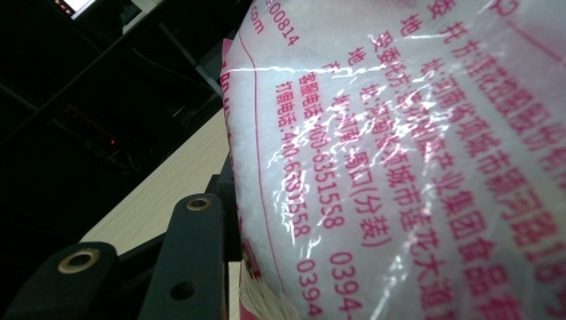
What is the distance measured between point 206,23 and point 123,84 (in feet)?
1.705

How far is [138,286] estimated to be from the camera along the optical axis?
2.64 inches

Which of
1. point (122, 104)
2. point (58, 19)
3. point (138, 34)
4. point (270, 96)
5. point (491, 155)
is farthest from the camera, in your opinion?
point (122, 104)

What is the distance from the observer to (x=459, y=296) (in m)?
0.049

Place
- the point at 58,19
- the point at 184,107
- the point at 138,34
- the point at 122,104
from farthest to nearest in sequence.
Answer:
the point at 184,107
the point at 122,104
the point at 58,19
the point at 138,34

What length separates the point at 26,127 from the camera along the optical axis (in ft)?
2.846

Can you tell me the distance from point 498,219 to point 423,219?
1.2 cm

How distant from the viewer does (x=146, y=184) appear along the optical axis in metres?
0.460

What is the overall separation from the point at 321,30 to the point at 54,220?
61.83 inches

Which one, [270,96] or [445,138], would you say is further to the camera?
[270,96]

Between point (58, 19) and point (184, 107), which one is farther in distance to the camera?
point (184, 107)

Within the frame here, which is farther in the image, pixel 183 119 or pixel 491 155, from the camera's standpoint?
pixel 183 119

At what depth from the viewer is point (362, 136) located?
71mm

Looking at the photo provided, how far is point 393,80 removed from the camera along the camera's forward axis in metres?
0.074

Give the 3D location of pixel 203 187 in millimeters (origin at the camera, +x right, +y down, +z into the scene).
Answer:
(-98, 35, 364)

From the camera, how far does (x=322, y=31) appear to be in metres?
0.087

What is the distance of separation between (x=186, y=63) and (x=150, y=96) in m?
0.363

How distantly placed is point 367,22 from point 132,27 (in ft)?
3.427

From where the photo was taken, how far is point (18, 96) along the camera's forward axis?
1.318 m

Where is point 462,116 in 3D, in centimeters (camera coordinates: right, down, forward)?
(3.9, -0.9, 6.1)

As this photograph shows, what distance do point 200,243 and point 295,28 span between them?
6.9 centimetres

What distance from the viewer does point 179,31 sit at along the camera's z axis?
1.418 m

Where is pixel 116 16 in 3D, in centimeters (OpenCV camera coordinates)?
(-66.3, -57.6, 115.4)
